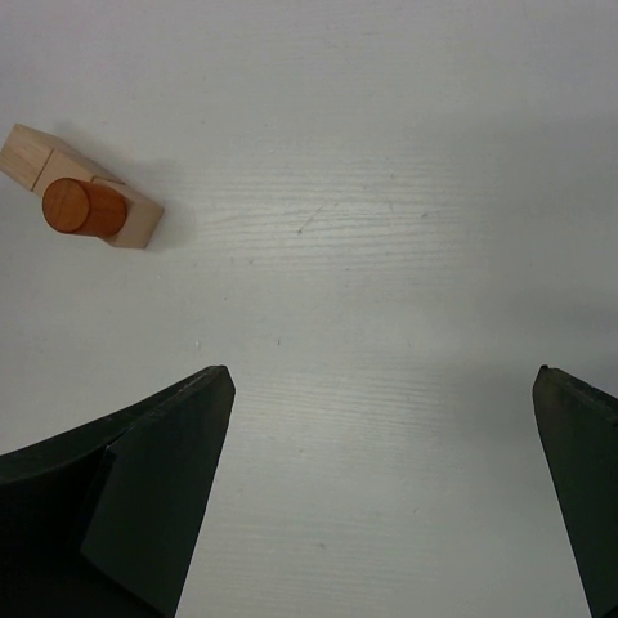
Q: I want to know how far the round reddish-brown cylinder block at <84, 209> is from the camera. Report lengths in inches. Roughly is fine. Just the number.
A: 10
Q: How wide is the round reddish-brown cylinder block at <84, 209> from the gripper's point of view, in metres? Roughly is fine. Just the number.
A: 0.03
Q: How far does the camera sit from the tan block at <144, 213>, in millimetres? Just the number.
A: 299
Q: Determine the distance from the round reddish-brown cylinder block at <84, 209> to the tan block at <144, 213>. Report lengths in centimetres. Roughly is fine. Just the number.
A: 4
